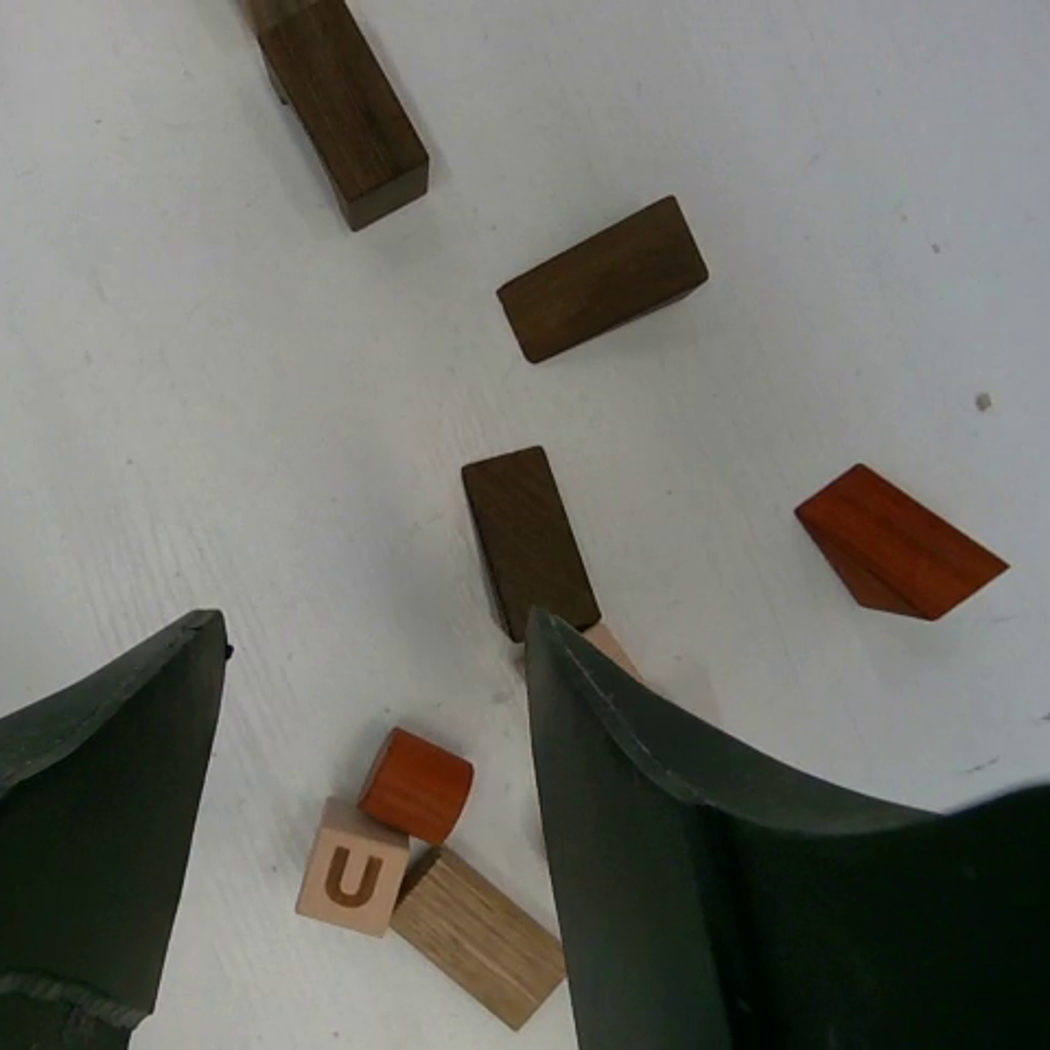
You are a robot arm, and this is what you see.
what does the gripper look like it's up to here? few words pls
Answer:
picking up or sorting wooden pieces
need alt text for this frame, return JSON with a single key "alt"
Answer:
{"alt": "Dark gripper fingers above wooden pieces scattered on a white surface"}
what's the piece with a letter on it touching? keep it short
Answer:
a reddish-orange cylinder and a tan wood block
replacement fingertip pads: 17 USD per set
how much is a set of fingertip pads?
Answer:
A set of fingertip pads costs 17 USD.
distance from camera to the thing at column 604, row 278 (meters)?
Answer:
~0.281 meters
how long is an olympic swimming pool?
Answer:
An Olympic swimming pool is 50 metres long.
